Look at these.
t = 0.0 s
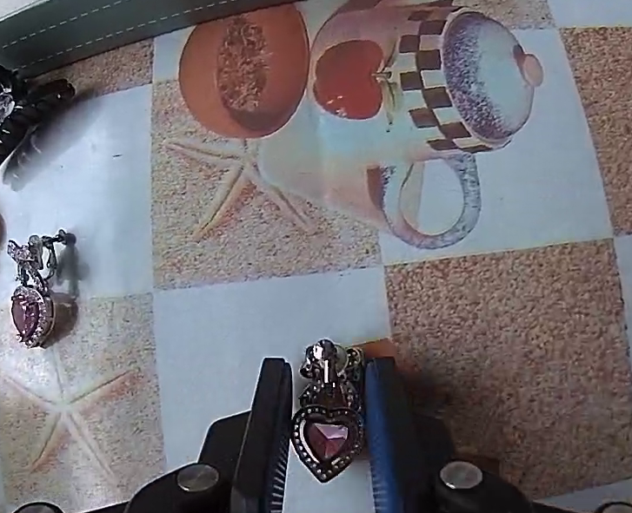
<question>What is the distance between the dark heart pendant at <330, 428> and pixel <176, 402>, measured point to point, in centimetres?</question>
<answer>about 4 cm</answer>
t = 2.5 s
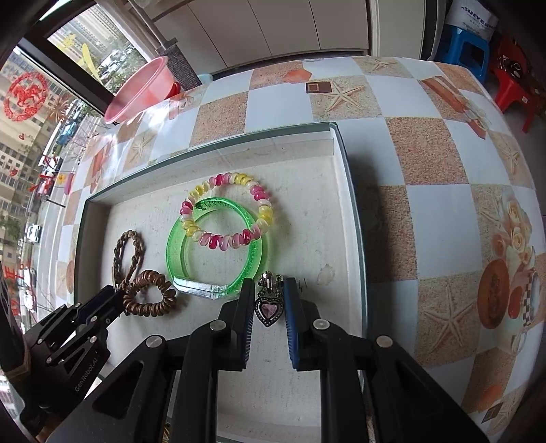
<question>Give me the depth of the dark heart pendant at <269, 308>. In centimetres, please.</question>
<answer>about 12 cm</answer>
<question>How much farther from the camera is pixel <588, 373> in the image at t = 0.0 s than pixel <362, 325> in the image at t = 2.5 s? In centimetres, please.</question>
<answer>3 cm</answer>
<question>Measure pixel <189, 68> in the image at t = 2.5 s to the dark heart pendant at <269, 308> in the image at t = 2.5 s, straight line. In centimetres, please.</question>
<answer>about 127 cm</answer>
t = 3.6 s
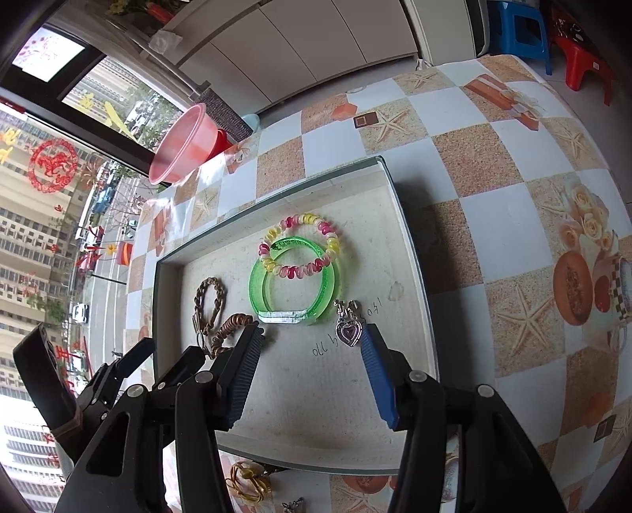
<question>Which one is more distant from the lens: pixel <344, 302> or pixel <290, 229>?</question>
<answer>pixel <290, 229></answer>
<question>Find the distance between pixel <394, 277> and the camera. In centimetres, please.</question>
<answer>about 16 cm</answer>
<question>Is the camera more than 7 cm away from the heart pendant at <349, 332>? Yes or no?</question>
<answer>yes</answer>
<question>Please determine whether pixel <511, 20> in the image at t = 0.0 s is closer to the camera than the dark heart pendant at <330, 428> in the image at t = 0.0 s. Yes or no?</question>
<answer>no</answer>
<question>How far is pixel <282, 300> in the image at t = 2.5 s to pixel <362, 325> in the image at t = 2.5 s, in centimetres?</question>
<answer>about 5 cm</answer>
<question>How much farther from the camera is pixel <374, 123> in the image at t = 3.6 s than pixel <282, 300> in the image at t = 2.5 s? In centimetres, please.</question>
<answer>8 cm</answer>
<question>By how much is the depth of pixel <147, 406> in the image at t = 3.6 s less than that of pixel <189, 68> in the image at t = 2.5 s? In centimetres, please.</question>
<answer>77 cm</answer>
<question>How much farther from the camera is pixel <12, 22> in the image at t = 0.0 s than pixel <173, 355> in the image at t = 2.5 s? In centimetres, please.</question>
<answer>7 cm</answer>
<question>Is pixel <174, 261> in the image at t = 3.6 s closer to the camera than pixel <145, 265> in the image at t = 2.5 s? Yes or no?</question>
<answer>no</answer>
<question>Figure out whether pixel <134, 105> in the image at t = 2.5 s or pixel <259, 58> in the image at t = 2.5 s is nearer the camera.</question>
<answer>pixel <134, 105> in the image at t = 2.5 s</answer>
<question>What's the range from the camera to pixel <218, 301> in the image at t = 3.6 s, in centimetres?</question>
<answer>about 23 cm</answer>
